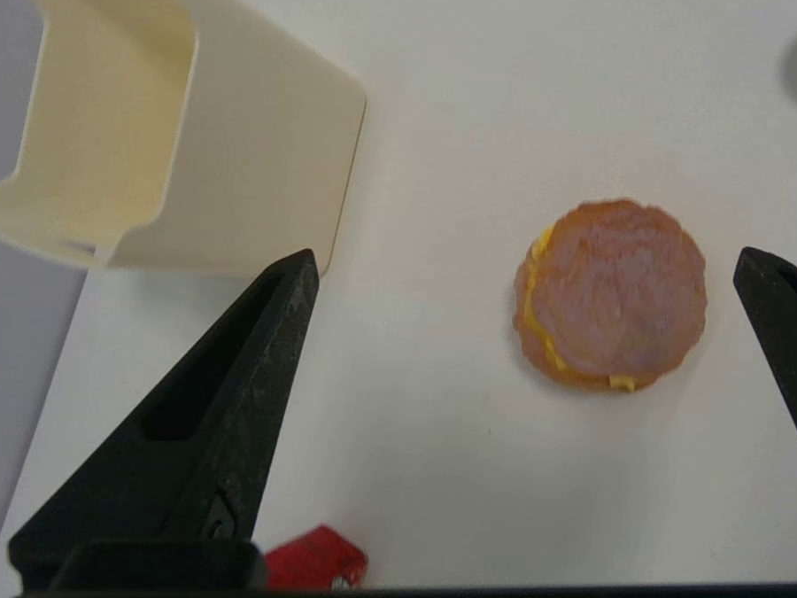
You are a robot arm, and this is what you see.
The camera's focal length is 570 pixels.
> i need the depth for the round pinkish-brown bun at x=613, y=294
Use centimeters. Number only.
19.8
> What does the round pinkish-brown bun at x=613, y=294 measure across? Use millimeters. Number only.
72
